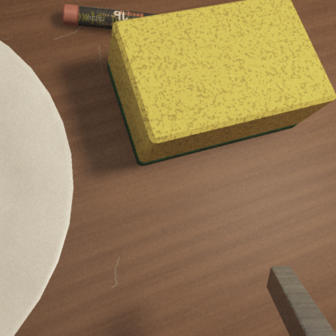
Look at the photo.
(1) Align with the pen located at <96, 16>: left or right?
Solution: I'd say left.
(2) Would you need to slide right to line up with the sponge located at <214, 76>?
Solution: yes
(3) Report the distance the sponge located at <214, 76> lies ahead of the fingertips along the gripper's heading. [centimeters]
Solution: 7.9 centimeters in the pointing direction.
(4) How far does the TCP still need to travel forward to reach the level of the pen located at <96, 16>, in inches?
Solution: Approx. 5.2 inches.
